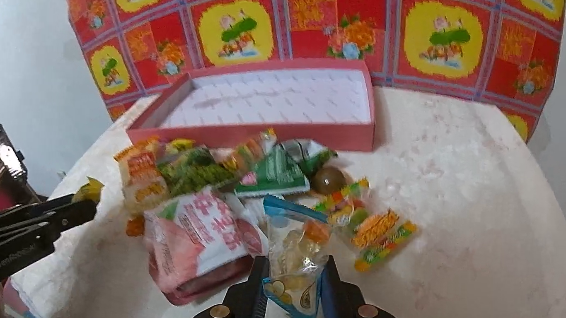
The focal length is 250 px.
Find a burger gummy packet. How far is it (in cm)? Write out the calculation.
Location: (298, 232)
Opposite edges: (269, 260), (327, 260)
Apparent span = 327 - 269 = 58 px
Physical span ≈ 2.6 cm
Depth = focal length × physical span / apparent span = 250 × 2.6 / 58 = 11.2 cm
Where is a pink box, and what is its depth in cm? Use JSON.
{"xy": [321, 99], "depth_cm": 29.6}
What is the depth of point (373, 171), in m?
0.209
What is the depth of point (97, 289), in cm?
14.7
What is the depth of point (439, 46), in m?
0.259
